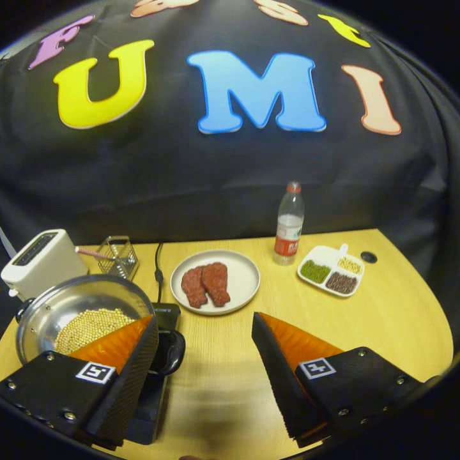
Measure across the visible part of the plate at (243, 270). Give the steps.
Actual size ~ 20.8 cm
Edges: (170, 282), (260, 282)
Size in the image = 260 - 170 = 90 px
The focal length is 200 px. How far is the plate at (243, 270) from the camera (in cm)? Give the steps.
Distance from the camera = focal length * actual size / size in the image = 200 * 20.8 / 90 = 46.2 cm
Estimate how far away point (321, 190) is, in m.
0.511
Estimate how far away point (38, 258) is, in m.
0.333
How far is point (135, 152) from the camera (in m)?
0.497
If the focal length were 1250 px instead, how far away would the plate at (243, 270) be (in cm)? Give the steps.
Distance from the camera = focal length * actual size / size in the image = 1250 * 20.8 / 90 = 288.9 cm
